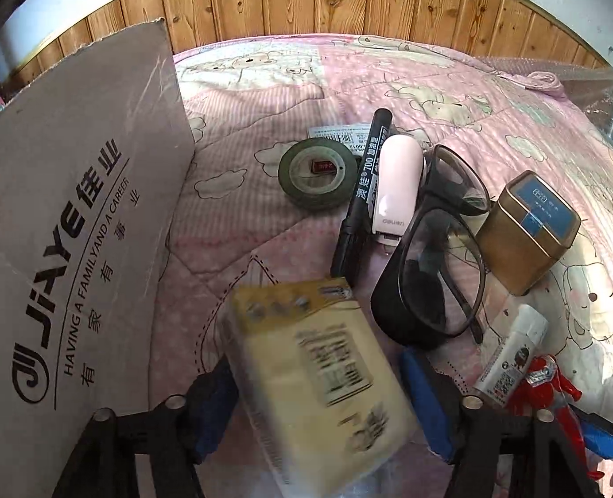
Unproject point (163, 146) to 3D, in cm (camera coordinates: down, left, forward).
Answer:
(-6.6, 9.0, 14.7)

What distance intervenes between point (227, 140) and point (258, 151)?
0.122 ft

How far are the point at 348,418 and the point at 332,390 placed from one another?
1.1 centimetres

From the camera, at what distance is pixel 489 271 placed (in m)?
0.137

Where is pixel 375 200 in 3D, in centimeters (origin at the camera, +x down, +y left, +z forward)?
(-2.6, -3.6, 13.9)

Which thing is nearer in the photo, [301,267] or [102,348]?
[102,348]

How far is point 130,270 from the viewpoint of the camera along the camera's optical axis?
110 millimetres

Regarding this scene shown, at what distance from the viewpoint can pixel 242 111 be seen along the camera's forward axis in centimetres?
24.3

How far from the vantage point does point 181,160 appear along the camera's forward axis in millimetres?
179

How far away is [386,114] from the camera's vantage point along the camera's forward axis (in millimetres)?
176

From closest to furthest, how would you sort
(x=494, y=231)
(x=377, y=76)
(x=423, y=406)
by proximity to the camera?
(x=423, y=406) < (x=494, y=231) < (x=377, y=76)

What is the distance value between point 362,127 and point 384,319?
5.68 inches

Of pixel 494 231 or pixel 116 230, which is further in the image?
pixel 494 231

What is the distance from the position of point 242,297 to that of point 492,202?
0.184 m

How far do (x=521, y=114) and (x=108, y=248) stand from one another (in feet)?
1.617

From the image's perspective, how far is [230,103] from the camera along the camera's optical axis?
25.6 centimetres

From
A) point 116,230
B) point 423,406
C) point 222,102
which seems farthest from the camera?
point 222,102

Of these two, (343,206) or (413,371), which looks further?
(343,206)

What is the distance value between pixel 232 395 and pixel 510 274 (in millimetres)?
156

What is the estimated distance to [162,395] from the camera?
0.345ft

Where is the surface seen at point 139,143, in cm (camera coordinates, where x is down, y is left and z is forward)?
(-5.8, 8.8, 11.7)

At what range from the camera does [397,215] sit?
0.129 m

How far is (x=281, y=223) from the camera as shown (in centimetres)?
15.9
